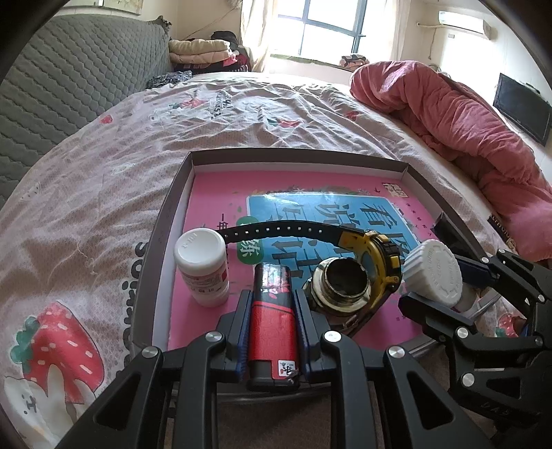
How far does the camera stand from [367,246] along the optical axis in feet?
0.413

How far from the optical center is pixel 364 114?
0.447m

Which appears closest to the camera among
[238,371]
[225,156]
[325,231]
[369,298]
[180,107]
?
[238,371]

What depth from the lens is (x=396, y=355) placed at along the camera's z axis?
0.063 meters

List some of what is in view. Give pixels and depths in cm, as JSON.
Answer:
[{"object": "shallow box lid", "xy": [162, 235], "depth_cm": 13.6}, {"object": "bed", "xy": [104, 179], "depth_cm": 20.1}]

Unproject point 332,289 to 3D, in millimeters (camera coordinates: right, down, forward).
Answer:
(29, 24, 103)

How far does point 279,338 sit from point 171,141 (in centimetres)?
32.5

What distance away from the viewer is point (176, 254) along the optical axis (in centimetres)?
9.5

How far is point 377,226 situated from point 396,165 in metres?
0.137

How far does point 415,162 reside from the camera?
333 millimetres

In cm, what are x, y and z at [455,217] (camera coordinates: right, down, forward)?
(21.8, -3.0, 18.4)

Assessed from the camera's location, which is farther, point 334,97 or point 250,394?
point 334,97

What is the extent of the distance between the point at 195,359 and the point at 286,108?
528mm

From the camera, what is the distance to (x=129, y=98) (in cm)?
47.6

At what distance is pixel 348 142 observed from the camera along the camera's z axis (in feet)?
1.157

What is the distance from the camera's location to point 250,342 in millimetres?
89

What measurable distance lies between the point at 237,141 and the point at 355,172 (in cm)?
18.2

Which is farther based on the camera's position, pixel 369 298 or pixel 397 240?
pixel 397 240
